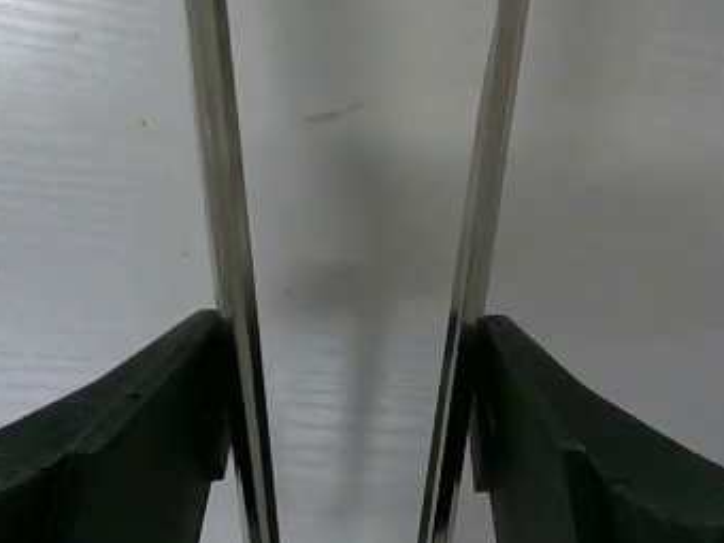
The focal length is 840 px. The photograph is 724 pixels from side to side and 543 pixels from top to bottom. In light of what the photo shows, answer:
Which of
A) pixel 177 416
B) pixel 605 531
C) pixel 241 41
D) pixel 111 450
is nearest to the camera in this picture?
pixel 605 531

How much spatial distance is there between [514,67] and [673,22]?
0.04 metres

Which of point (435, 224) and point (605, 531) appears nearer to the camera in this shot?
point (605, 531)

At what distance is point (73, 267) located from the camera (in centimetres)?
17.3

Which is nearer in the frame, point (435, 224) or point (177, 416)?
point (177, 416)

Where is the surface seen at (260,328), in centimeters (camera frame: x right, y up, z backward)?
(-2.1, -1.2, -18.0)

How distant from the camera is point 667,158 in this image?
0.17 metres

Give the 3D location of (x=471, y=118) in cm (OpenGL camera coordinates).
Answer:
(2.2, 3.1, -16.9)

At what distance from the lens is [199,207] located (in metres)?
0.17

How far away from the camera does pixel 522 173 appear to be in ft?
0.57

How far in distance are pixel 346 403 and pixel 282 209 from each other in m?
0.05

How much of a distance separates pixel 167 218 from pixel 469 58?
0.07 m

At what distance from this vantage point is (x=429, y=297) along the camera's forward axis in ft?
0.59

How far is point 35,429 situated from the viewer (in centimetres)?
9.5

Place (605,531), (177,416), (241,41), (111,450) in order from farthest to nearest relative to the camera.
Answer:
(241,41) → (177,416) → (111,450) → (605,531)

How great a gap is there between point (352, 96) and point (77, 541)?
10.6 centimetres

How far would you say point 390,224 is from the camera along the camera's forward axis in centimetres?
17.5

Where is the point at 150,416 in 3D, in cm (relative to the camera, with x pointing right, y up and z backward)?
(-2.7, -1.8, -10.6)

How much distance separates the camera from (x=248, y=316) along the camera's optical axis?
178 millimetres

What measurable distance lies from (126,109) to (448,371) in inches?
3.40

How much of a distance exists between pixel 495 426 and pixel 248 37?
8.7 cm

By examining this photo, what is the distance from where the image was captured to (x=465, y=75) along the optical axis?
0.17m

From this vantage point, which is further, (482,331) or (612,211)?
(612,211)
